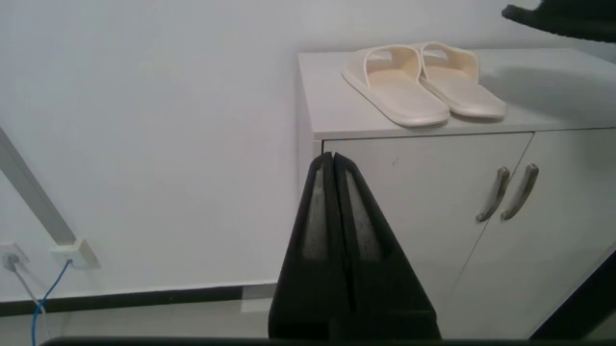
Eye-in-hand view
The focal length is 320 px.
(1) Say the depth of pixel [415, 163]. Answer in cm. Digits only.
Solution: 27.8
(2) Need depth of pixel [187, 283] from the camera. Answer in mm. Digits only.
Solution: 677
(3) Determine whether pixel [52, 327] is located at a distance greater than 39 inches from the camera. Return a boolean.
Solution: false
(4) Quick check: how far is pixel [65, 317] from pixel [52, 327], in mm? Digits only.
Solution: 27
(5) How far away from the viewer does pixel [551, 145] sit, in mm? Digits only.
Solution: 287
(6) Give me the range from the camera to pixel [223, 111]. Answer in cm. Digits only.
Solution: 45.7
